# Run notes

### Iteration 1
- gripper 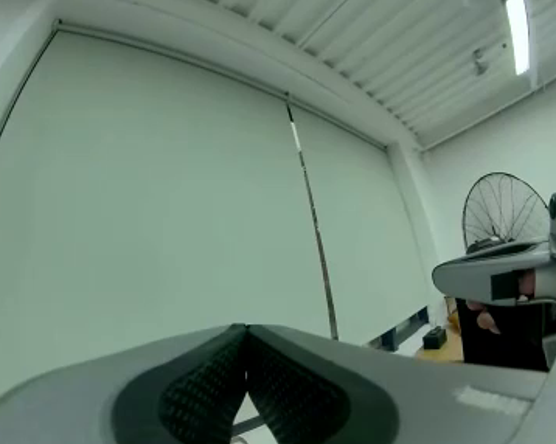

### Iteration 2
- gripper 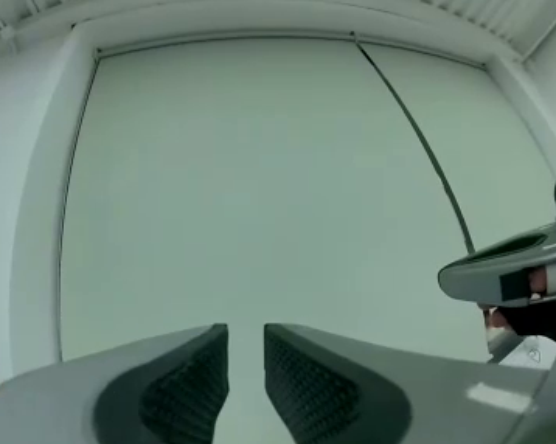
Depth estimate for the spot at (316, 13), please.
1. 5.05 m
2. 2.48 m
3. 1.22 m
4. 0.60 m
3.
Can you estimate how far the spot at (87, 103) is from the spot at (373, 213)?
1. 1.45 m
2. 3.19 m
1.
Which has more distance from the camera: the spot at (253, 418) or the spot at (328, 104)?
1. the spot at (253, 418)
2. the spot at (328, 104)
2.
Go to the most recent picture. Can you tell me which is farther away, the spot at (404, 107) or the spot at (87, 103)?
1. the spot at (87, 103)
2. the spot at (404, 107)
2.
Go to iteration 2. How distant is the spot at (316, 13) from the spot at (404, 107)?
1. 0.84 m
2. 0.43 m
1.
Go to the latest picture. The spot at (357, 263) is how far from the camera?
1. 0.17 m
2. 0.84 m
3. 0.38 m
2.
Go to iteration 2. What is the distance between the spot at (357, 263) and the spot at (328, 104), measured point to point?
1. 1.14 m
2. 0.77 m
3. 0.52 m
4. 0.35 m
2.
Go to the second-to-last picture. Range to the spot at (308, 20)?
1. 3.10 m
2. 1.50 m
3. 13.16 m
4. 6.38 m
2.
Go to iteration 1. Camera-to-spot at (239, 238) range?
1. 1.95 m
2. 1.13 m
2.
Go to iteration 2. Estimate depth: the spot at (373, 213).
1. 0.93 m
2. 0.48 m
1.
